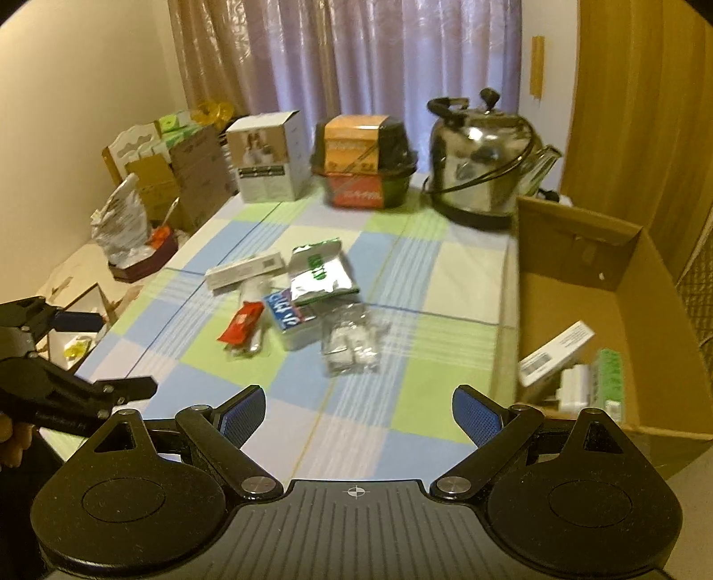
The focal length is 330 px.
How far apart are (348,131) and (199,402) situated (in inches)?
19.42

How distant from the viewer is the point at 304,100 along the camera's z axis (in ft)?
4.633

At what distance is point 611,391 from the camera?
25.8 cm

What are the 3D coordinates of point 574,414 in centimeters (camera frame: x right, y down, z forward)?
(20.3, 9.8, 25.0)

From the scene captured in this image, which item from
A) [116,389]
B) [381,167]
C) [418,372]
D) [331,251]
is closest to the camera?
[116,389]

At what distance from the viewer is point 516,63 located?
3.363 ft

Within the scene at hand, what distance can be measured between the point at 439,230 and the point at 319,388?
368 mm

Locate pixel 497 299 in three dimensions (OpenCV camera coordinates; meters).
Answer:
(0.204, -0.014, 0.450)

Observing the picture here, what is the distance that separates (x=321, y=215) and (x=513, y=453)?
2.073 feet

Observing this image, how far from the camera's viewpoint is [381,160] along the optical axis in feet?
1.799

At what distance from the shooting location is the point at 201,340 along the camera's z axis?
435 mm

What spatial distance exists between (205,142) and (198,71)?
30.27 inches

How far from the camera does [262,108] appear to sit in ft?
4.985

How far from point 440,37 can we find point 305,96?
2.358 ft

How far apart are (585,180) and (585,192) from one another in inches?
1.19

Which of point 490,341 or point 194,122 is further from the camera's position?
point 194,122

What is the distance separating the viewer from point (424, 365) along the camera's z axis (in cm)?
38.3

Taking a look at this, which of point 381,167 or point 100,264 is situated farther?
point 100,264

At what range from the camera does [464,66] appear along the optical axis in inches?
44.85

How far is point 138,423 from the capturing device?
70mm

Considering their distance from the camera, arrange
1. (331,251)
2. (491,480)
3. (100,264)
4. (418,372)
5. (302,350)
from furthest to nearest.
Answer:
(100,264) → (331,251) → (302,350) → (418,372) → (491,480)

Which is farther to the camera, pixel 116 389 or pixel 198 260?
pixel 198 260

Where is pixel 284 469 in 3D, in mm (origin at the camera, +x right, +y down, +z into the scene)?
(-73, 161, 302)
